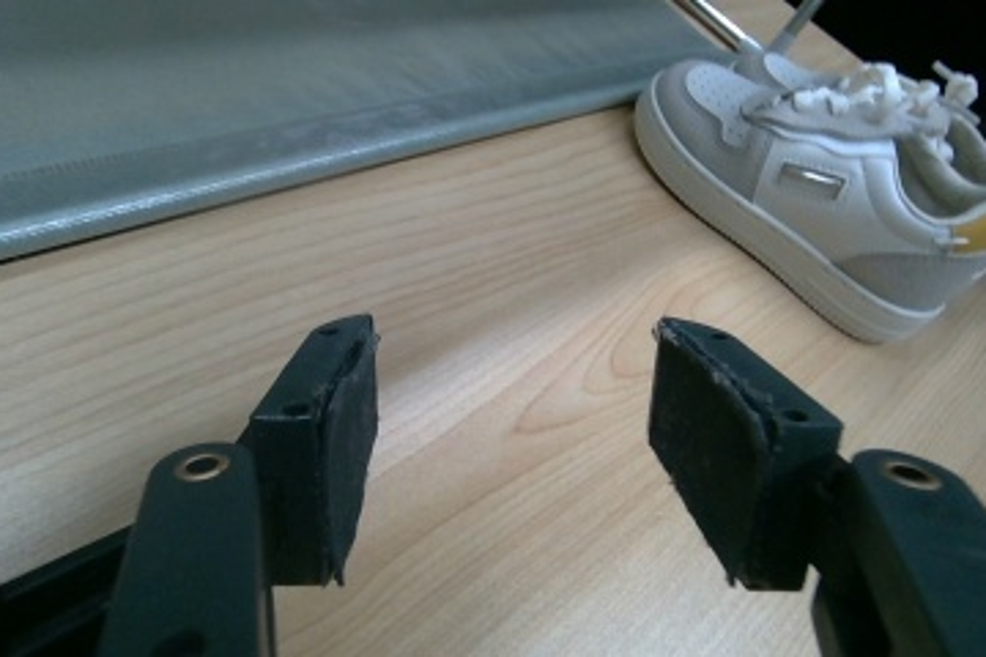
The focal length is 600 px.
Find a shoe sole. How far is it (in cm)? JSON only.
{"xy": [875, 321], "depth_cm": 24.9}
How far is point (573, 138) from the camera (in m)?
0.280
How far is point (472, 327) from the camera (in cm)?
19.7
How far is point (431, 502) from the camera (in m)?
0.159
